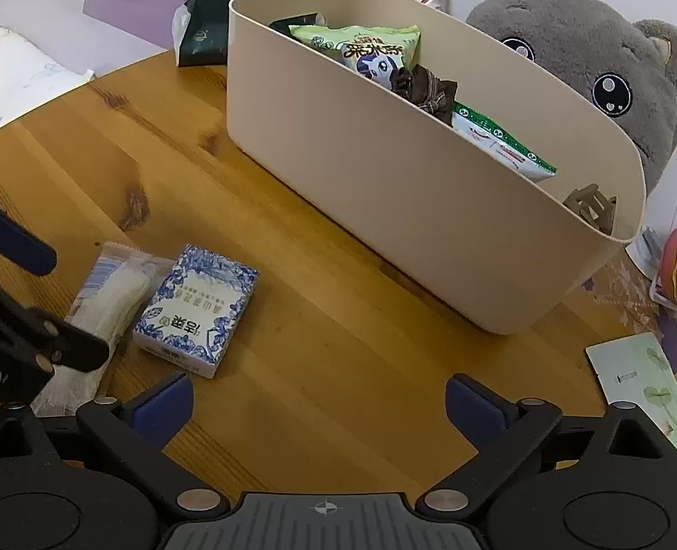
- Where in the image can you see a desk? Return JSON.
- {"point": [328, 364]}
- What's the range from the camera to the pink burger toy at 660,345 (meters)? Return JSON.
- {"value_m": null}
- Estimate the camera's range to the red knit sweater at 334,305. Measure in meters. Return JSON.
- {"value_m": null}
